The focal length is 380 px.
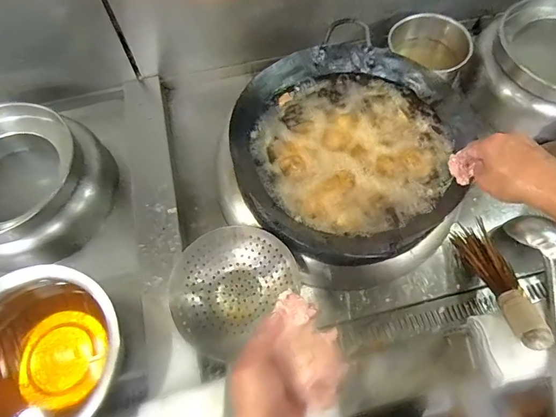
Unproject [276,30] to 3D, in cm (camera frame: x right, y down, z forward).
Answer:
(-0.4, -47.2, 100.8)

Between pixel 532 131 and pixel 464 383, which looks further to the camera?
pixel 532 131

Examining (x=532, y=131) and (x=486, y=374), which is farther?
(x=532, y=131)

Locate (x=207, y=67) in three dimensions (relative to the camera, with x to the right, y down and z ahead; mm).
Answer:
(-197, -396, 1071)

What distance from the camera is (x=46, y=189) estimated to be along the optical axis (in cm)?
91.2

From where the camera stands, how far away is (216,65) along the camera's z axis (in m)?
1.070

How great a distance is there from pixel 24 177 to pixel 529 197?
0.991 meters

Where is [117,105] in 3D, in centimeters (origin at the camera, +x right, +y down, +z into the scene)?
(-45.7, -29.5, 108.5)

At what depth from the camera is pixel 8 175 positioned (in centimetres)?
86.4

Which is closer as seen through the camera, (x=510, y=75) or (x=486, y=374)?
(x=486, y=374)

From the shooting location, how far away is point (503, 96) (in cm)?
92.3

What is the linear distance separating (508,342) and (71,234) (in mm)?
925

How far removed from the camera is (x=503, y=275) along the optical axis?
711 millimetres

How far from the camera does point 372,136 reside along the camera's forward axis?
2.388 ft

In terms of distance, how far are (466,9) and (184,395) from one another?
1.382m

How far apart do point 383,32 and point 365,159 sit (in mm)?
544

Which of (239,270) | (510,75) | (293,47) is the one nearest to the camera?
(239,270)

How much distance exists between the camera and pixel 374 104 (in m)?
0.768

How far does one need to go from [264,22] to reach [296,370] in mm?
890

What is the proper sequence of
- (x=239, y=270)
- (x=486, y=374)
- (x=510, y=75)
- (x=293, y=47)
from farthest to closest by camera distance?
(x=293, y=47) → (x=510, y=75) → (x=239, y=270) → (x=486, y=374)

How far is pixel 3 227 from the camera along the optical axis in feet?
2.624

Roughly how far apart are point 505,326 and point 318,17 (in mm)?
811

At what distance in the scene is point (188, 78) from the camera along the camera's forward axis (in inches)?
42.24
